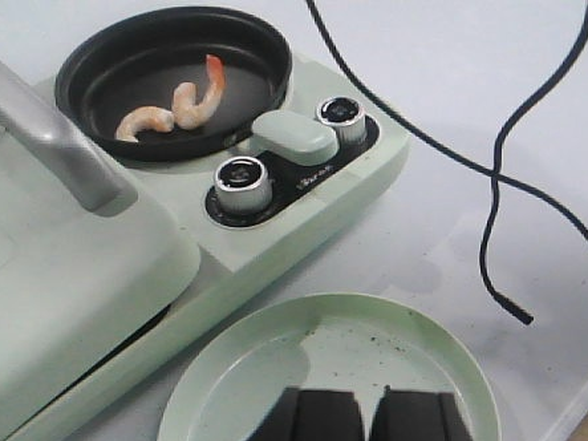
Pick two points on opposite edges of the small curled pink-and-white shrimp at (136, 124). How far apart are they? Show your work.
True size ≈ 4.0 cm
Edges: (116, 131), (172, 113)
Apparent size = √((172 - 116)² + (131 - 113)²) = 59 px
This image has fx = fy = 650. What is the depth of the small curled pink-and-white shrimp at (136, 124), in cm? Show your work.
Distance from the camera = focal length · true size / apparent size = 650 · 4.0 / 59 = 44.1 cm
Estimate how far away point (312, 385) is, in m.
0.388
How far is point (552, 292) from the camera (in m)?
0.431
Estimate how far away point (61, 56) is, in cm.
61.8
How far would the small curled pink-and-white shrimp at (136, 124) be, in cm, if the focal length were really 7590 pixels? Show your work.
Distance from the camera = focal length · true size / apparent size = 7590 · 4.0 / 59 = 514.6 cm
